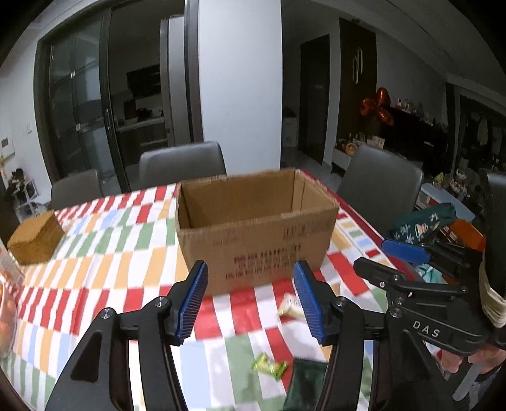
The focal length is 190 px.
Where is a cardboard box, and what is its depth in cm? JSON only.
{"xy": [250, 226], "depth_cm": 23.6}
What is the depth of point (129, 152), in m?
2.87
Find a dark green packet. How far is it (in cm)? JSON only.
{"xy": [308, 373], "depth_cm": 19.2}
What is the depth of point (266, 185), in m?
0.38
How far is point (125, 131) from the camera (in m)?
2.64
